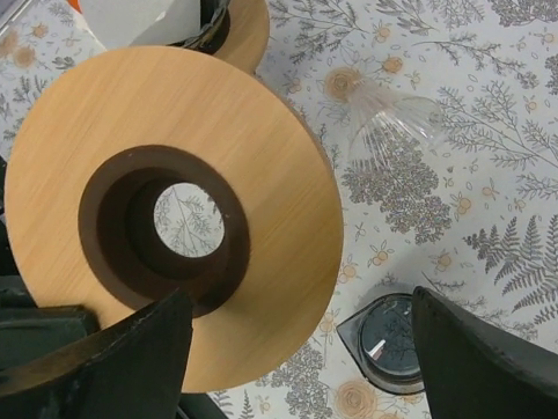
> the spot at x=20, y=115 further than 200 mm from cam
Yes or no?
Yes.
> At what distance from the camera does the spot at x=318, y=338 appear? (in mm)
451 mm.
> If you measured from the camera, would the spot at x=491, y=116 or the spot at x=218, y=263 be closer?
The spot at x=218, y=263.
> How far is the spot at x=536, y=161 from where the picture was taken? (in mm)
432 mm.
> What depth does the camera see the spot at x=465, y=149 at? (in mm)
450 mm.
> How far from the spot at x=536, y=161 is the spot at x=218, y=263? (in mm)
391 mm.
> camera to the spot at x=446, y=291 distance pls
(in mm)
430 mm.
